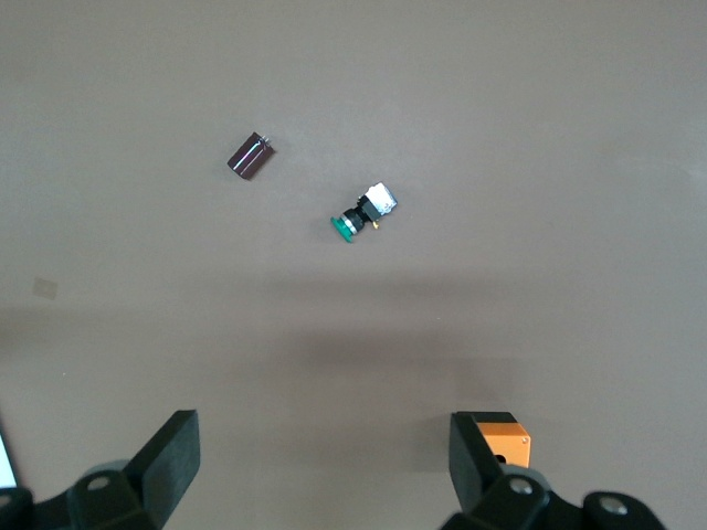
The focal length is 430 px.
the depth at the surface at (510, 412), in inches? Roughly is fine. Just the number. 23
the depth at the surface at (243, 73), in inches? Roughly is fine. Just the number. 20
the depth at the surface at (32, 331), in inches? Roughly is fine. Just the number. 22
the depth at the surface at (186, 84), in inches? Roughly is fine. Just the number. 20
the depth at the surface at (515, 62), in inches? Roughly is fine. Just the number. 20
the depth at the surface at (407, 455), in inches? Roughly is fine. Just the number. 23
